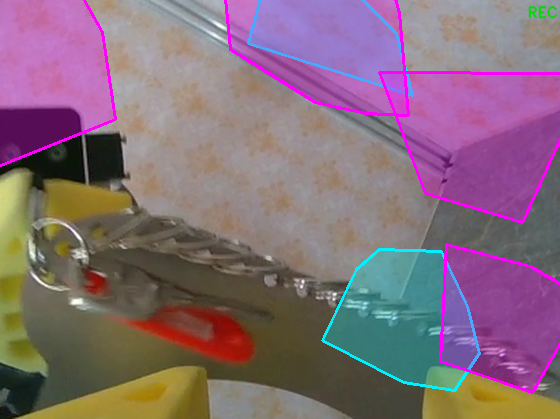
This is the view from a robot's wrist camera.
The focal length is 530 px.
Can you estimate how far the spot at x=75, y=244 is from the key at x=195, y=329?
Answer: Approx. 3.9 centimeters
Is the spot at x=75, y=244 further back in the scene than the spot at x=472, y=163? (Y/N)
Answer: N
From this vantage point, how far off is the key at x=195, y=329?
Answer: Approx. 14.7 centimeters
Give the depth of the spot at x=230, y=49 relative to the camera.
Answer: Approx. 82.3 centimeters
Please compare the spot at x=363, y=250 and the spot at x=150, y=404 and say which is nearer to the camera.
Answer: The spot at x=150, y=404
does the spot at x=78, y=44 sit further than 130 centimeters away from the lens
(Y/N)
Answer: N
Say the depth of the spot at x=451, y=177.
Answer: Approx. 79.6 centimeters
